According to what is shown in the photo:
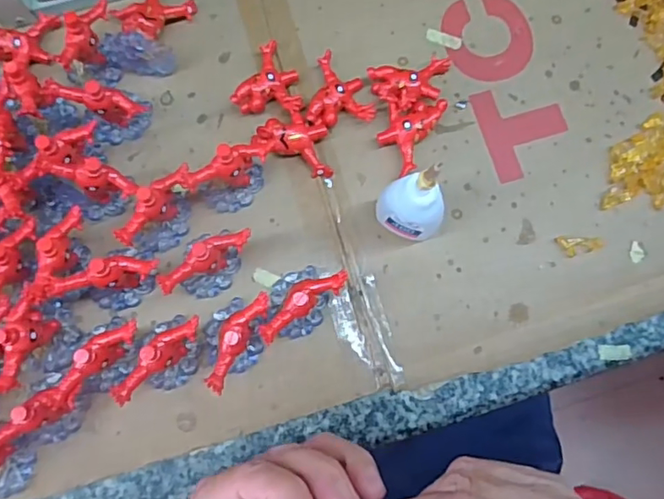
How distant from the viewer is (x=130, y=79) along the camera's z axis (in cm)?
33.5

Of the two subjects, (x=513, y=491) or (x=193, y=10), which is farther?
(x=193, y=10)

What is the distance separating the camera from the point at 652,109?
331mm

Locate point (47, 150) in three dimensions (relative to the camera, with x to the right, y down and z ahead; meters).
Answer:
(-0.142, -0.049, 0.278)

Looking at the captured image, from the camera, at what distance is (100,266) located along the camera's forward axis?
0.870ft

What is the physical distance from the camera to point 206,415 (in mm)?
299

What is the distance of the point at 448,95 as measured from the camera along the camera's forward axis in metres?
0.335

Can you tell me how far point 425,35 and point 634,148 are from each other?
141 mm

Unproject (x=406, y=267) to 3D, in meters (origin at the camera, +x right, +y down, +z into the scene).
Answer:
(0.042, 0.010, 0.315)

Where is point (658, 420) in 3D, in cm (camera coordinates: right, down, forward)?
(59.7, 31.3, 101.8)

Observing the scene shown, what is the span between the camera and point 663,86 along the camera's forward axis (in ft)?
1.100

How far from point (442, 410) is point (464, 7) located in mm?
244

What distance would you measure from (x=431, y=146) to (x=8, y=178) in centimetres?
22.8

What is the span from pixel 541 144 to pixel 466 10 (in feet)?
0.319

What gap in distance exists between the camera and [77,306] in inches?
12.14

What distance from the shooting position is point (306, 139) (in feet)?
1.040

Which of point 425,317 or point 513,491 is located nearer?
point 513,491

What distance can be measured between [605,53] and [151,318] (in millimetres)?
313

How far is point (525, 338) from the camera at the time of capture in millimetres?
309

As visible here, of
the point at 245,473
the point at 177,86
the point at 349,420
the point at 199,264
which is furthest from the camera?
the point at 177,86

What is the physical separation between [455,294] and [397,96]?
0.117 metres

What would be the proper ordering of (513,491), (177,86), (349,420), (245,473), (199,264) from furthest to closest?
(177,86)
(349,420)
(199,264)
(245,473)
(513,491)

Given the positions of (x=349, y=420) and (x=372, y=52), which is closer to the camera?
(x=349, y=420)
